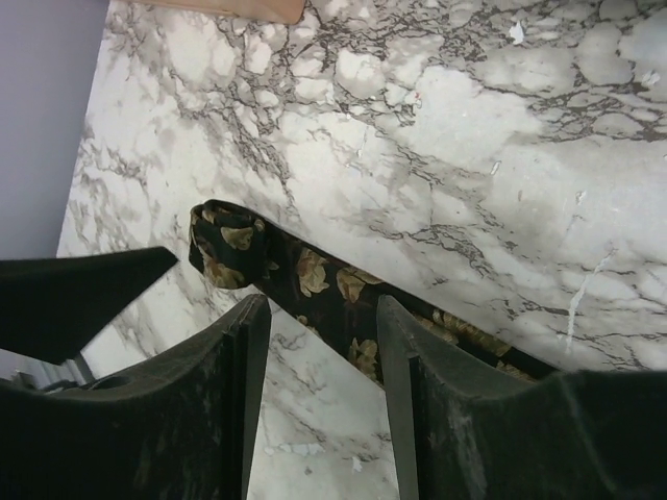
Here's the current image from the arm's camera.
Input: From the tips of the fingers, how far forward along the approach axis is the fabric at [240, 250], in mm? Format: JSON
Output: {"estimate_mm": 64}
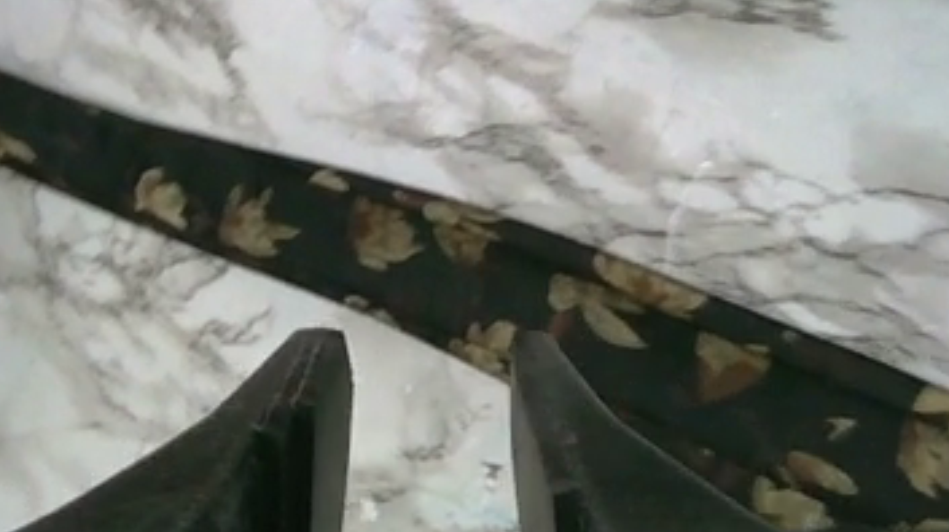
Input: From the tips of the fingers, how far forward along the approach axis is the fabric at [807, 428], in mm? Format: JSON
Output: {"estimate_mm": 66}
